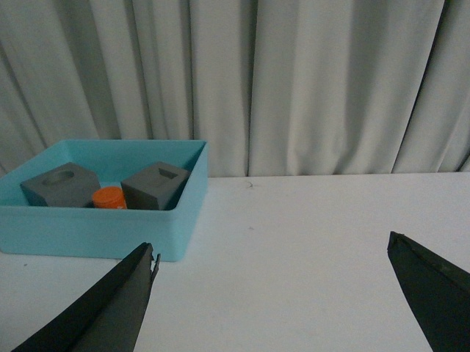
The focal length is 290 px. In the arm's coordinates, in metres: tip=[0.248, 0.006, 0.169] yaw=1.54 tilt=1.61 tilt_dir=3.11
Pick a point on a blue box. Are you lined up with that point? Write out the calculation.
Blue box: at (170, 235)
Where the gripper would land if lowered straight down: below the picture
Error right in the picture ≈ -0.103 m
Error up in the picture ≈ 0.243 m
Picture right, in the arm's axes = (cos(yaw), sin(yaw)) = (cos(1.54), sin(1.54)) = (0.031, 1.000)
Picture up, in the arm's axes = (-sin(yaw), cos(yaw)) = (-1.000, 0.031)
Move = error right × picture right + error up × picture up = -0.103 × (0.031, 1.000) + 0.243 × (-1.000, 0.031) = (-0.246, -0.095) m
Target = tip + move = (0.248, 0.006) + (-0.246, -0.095) = (0.002, -0.089) m
Distance to move = √((-0.246)² + (-0.095)²) = 0.264 m
Lined up (within 0.02 m)? 0.264 ≥ 0.02, so no
